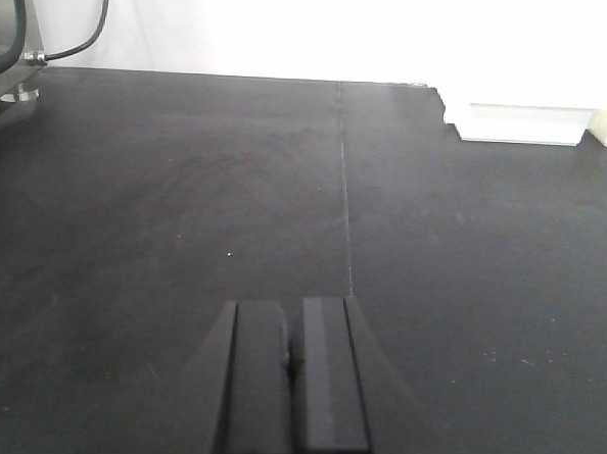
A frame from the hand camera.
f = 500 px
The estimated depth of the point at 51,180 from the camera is 47cm.
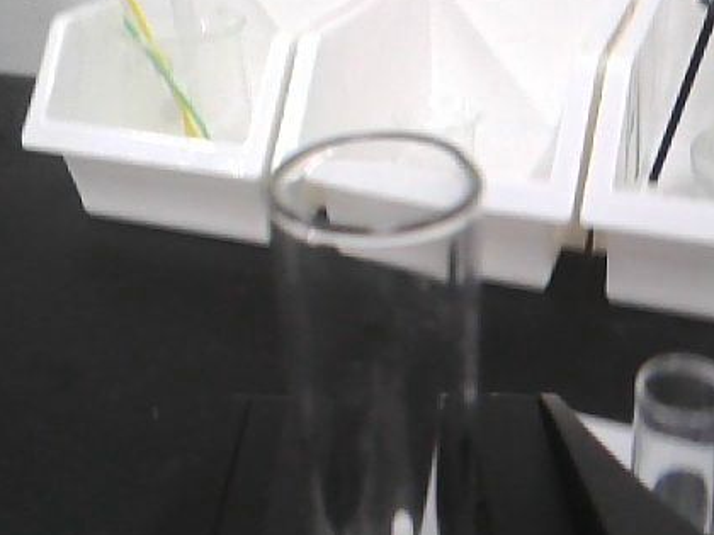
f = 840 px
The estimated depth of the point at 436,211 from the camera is 9cm.
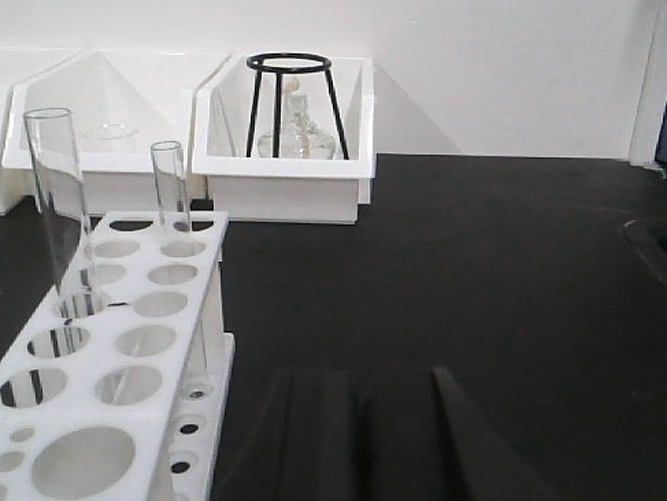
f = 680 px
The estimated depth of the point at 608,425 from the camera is 38cm.
